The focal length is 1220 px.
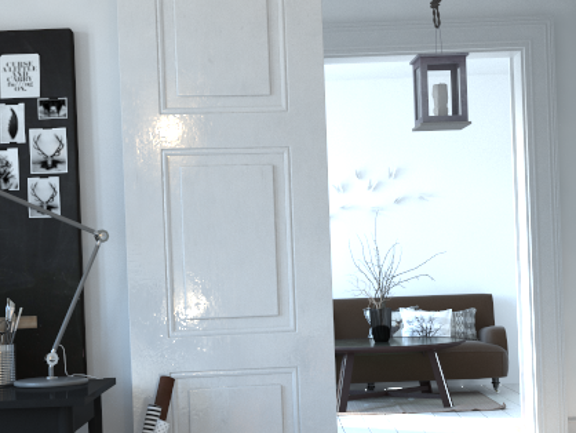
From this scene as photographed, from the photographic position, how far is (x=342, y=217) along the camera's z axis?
1111 centimetres

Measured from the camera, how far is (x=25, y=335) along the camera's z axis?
13.1ft

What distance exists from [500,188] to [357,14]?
433cm

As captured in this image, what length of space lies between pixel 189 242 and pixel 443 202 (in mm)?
7401

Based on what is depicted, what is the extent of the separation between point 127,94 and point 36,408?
3.64 ft

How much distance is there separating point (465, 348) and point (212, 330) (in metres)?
6.47

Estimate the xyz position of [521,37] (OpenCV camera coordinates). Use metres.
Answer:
(1.34, -1.02, 7.13)

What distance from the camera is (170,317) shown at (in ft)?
12.8

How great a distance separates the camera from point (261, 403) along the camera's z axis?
3.95 metres

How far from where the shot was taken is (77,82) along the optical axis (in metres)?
4.10

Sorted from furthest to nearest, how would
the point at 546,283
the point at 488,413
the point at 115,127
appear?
the point at 488,413
the point at 546,283
the point at 115,127

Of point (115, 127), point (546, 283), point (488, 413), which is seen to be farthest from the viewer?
point (488, 413)

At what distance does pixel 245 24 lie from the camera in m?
4.00

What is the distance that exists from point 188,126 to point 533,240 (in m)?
3.61

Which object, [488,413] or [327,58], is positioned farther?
[488,413]

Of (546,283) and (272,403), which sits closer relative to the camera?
(272,403)

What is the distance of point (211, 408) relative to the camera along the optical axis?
3.92 m

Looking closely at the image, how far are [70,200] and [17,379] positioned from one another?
617 millimetres

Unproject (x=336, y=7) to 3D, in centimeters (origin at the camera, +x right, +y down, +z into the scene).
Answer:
(28, -121, 719)

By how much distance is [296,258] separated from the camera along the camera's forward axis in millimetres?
3992

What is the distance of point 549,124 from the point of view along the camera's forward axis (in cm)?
711

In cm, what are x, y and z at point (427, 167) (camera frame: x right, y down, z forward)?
(127, -44, 1114)
